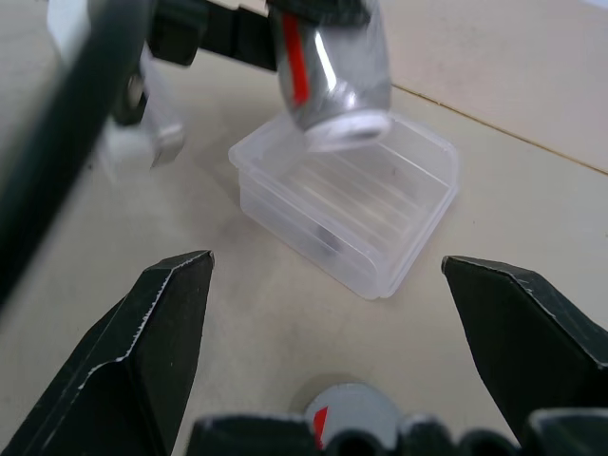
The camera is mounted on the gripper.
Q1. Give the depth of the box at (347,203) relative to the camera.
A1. roughly 23.6 cm

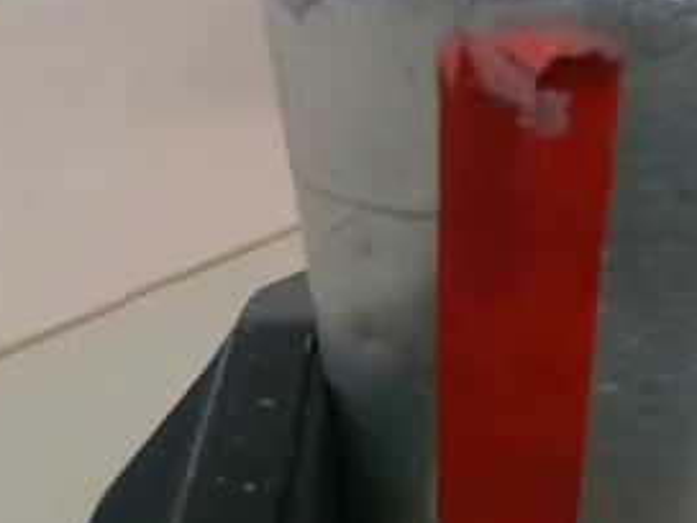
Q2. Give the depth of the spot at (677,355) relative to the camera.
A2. roughly 5.9 cm

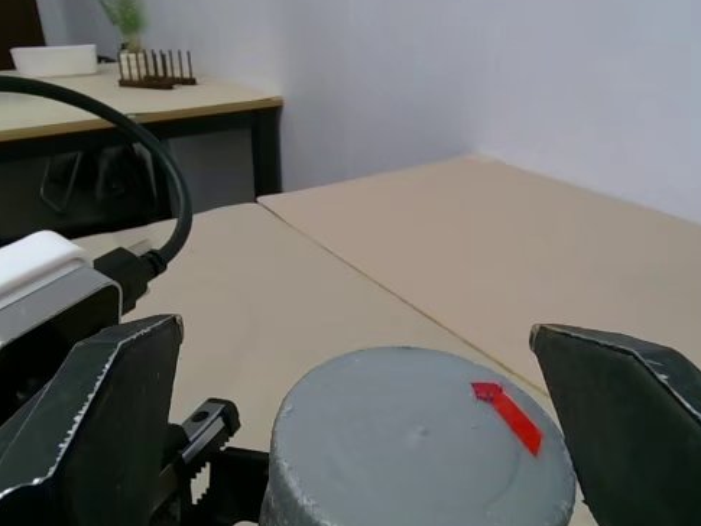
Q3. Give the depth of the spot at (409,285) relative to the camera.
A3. roughly 50.7 cm

